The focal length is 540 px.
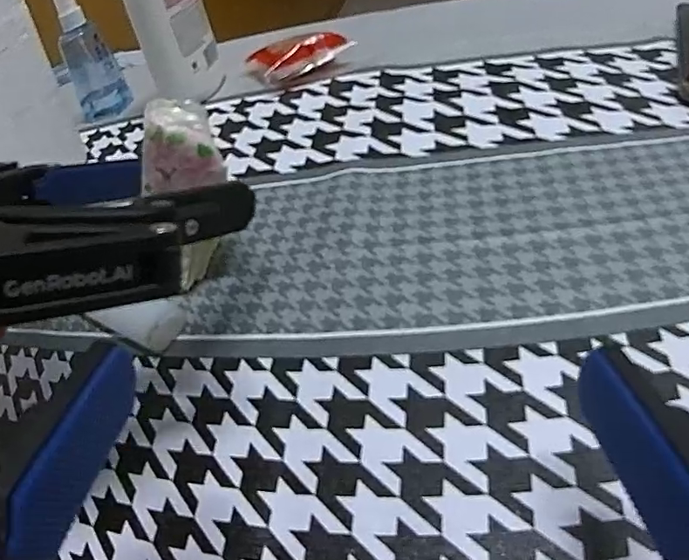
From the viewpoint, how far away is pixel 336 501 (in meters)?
0.145

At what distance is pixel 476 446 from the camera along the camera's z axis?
147 millimetres

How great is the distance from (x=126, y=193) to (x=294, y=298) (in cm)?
9.6

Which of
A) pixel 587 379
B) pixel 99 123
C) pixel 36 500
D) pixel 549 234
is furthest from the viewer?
pixel 99 123

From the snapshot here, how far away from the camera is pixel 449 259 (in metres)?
0.206

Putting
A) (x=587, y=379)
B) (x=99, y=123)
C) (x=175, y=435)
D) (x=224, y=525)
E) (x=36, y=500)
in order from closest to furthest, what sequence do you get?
(x=36, y=500), (x=587, y=379), (x=224, y=525), (x=175, y=435), (x=99, y=123)

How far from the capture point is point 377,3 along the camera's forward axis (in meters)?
3.059

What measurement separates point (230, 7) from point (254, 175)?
5.415 ft

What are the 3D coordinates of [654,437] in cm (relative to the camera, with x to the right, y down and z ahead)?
(5.3, 3.0, 7.9)

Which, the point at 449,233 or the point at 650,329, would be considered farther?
the point at 449,233

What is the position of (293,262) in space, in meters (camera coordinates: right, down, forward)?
(-0.022, -0.007, 0.226)

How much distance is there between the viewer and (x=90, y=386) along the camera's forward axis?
0.094 metres

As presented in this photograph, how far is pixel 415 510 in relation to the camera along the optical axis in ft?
0.451

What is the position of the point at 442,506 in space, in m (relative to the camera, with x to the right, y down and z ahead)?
(0.026, 0.063, 0.136)

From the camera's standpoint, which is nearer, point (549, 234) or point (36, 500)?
point (36, 500)

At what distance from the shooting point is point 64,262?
4.76 inches

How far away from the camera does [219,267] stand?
23.6 centimetres

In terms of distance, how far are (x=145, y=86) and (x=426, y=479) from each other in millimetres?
454

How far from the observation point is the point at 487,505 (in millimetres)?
133

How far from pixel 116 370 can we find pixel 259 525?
70mm

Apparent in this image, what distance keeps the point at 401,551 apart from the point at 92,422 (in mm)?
85

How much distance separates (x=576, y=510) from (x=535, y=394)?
41 mm
